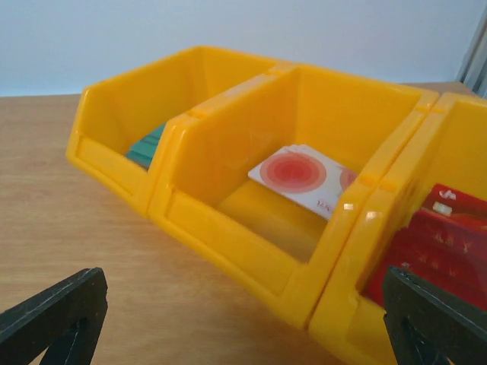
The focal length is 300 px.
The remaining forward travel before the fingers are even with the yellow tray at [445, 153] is 0.129 metres.
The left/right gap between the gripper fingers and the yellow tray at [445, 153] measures 0.144 metres right.
